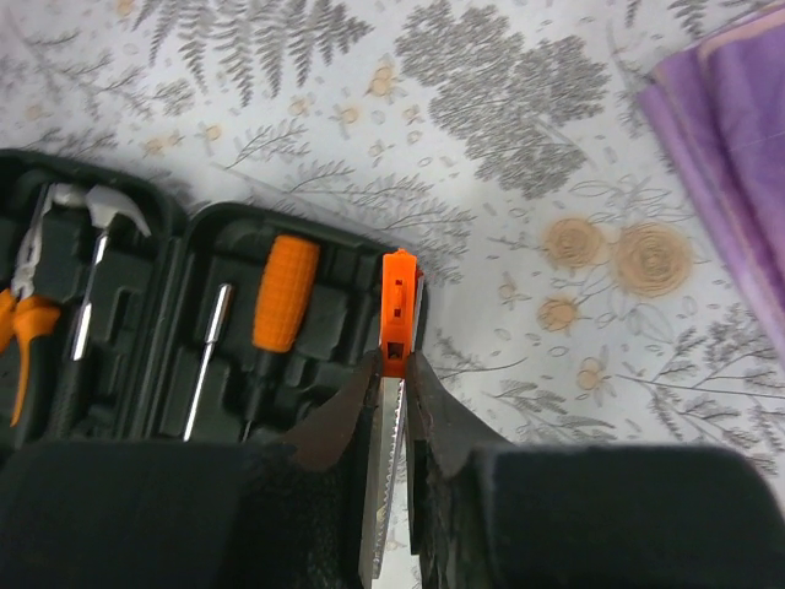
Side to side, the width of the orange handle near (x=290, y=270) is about three centimetres.
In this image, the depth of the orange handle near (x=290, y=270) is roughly twenty-six centimetres.
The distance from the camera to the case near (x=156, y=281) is twenty-seven centimetres.
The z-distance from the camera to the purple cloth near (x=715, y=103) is twenty-three centimetres.
